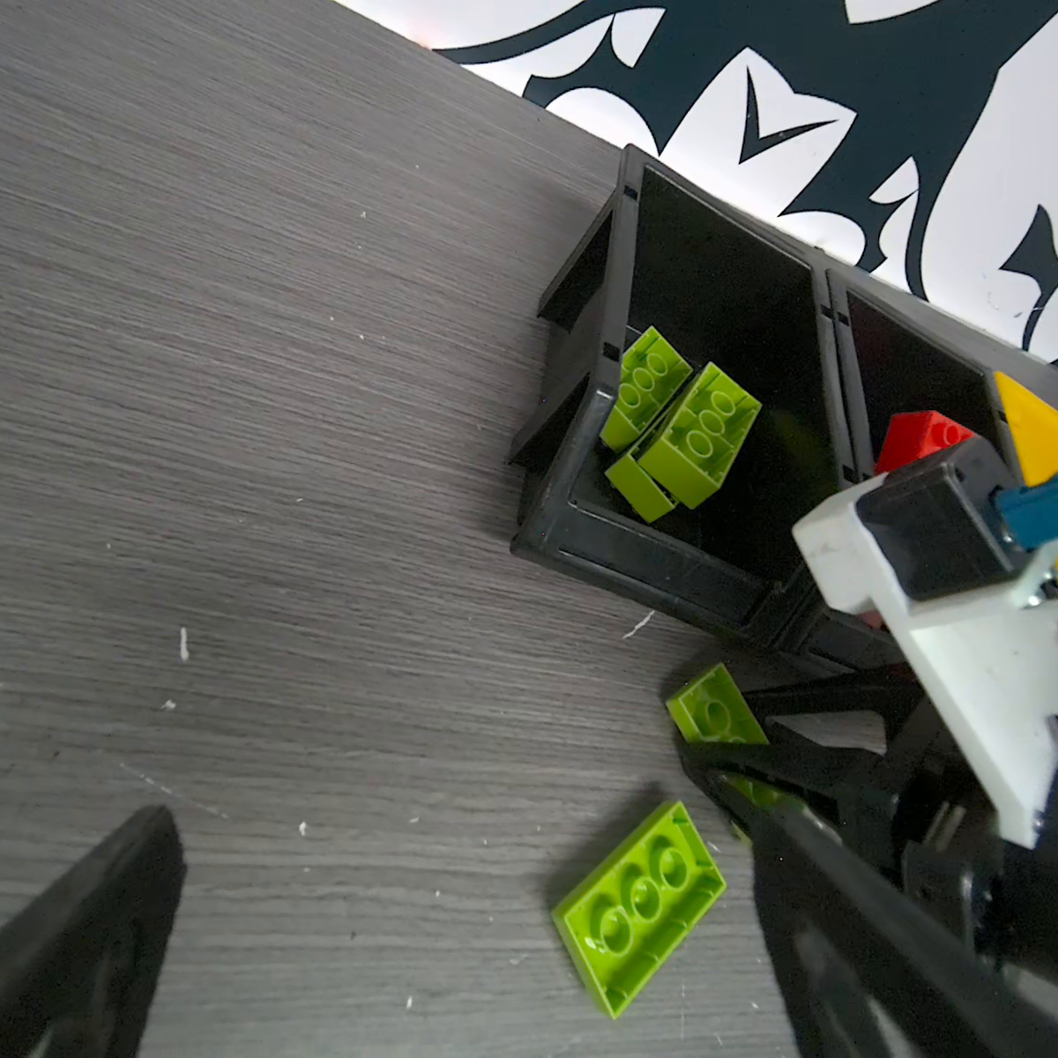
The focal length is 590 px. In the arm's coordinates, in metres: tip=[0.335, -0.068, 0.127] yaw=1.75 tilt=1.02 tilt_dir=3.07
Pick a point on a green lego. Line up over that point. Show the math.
Green lego: pixel (641, 901)
Going straight down, the gripper lands at: (320, 852)
Gap right in the image ≈ 0.116 m
Gap up in the image ≈ -0.016 m
Image right, in the arm's axes = (cos(yaw), sin(yaw)) = (cos(1.75), sin(1.75)) = (-0.178, 0.984)
Image up, in the arm's axes = (-sin(yaw), cos(yaw)) = (-0.984, -0.178)
Move = gap right × image right + gap up × image up = 0.116 × (-0.178, 0.984) + (-0.016) × (-0.984, -0.178) = (-0.005, 0.117) m
Goal = tip + move = (0.335, -0.068) + (-0.005, 0.117) = (0.330, 0.049) m
Length of the move = √((-0.005)² + 0.117²) = 0.117 m
Already lined up (within 0.02 m)? 0.117 ≥ 0.02, so no
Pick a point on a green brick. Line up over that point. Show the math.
Green brick: pixel (688, 457)
Going straight down, the gripper lands at: (320, 852)
Gap right in the image ≈ 0.134 m
Gap up in the image ≈ 0.139 m
Image right, in the arm's axes = (cos(yaw), sin(yaw)) = (cos(1.75), sin(1.75)) = (-0.178, 0.984)
Image up, in the arm's axes = (-sin(yaw), cos(yaw)) = (-0.984, -0.178)
Move = gap right × image right + gap up × image up = 0.134 × (-0.178, 0.984) + 0.139 × (-0.984, -0.178) = (-0.161, 0.107) m
Goal = tip + move = (0.335, -0.068) + (-0.161, 0.107) = (0.174, 0.039) m
Length of the move = √((-0.161)² + 0.107²) = 0.193 m
Already lined up (within 0.02 m)? 0.193 ≥ 0.02, so no
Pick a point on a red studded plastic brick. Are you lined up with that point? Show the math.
Red studded plastic brick: pixel (923, 431)
Going straight down, the gripper lands at: (320, 852)
Gap right in the image ≈ 0.225 m
Gap up in the image ≈ 0.146 m
Image right, in the arm's axes = (cos(yaw), sin(yaw)) = (cos(1.75), sin(1.75)) = (-0.178, 0.984)
Image up, in the arm's axes = (-sin(yaw), cos(yaw)) = (-0.984, -0.178)
Move = gap right × image right + gap up × image up = 0.225 × (-0.178, 0.984) + 0.146 × (-0.984, -0.178) = (-0.184, 0.195) m
Goal = tip + move = (0.335, -0.068) + (-0.184, 0.195) = (0.151, 0.127) m
Length of the move = √((-0.184)² + 0.195²) = 0.268 m
Lined up (within 0.02 m)? 0.268 ≥ 0.02, so no
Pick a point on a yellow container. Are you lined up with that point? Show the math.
Yellow container: pixel (1052, 443)
Going straight down, the gripper lands at: (320, 852)
Gap right in the image ≈ 0.393 m
Gap up in the image ≈ 0.194 m
Image right, in the arm's axes = (cos(yaw), sin(yaw)) = (cos(1.75), sin(1.75)) = (-0.178, 0.984)
Image up, in the arm's axes = (-sin(yaw), cos(yaw)) = (-0.984, -0.178)
Move = gap right × image right + gap up × image up = 0.393 × (-0.178, 0.984) + 0.194 × (-0.984, -0.178) = (-0.261, 0.352) m
Goal = tip + move = (0.335, -0.068) + (-0.261, 0.352) = (0.074, 0.284) m
Length of the move = √((-0.261)² + 0.352²) = 0.438 m
Lined up (within 0.02 m)? 0.438 ≥ 0.02, so no
